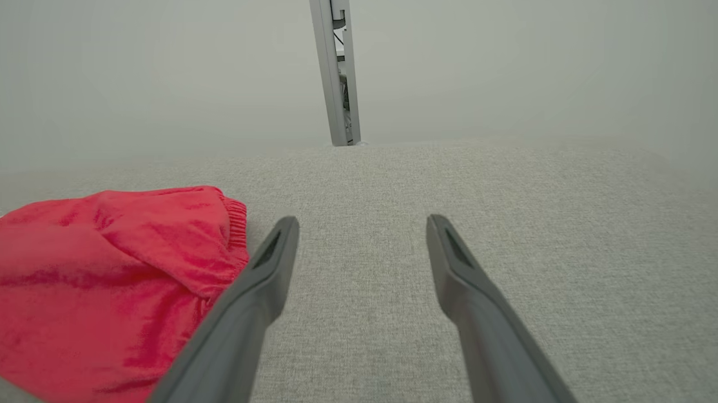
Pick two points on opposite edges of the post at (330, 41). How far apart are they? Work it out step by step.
Actual size ≈ 7.0 cm
Edge pixels: (316, 43), (352, 40)
Apparent size = √((352 - 316)² + (43 - 40)²) = 36 px
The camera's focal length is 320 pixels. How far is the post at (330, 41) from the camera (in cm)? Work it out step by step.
Depth = focal length · actual size / apparent size = 320 · 7.0 / 36 = 62.2 cm
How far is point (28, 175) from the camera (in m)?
0.447
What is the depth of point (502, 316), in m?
0.071
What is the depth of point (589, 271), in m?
0.207
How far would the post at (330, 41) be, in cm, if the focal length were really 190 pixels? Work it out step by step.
Depth = focal length · actual size / apparent size = 190 · 7.0 / 36 = 36.9 cm
